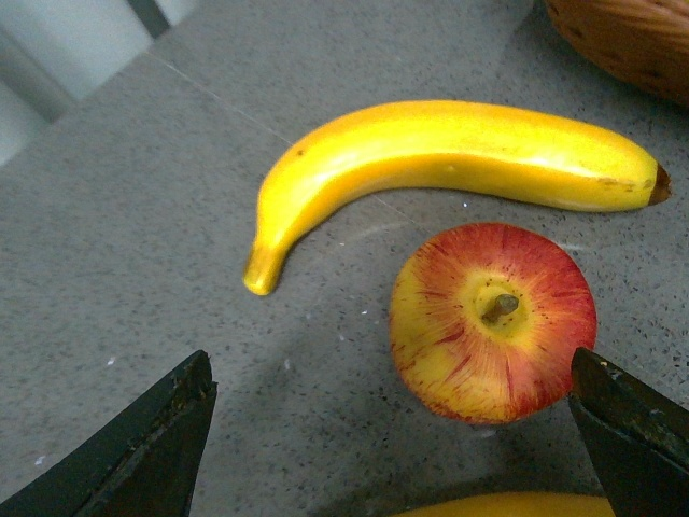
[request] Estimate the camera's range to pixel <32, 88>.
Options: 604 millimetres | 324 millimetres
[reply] 324 millimetres
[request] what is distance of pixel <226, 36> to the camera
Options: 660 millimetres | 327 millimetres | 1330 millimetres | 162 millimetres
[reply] 327 millimetres
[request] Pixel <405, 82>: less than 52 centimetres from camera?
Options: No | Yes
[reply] Yes
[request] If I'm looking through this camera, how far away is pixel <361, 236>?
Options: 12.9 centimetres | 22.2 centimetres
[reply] 22.2 centimetres
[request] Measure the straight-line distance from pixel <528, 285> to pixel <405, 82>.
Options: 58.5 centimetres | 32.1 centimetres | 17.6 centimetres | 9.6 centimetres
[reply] 17.6 centimetres
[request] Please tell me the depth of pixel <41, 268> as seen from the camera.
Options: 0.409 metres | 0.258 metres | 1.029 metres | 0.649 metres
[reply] 0.258 metres
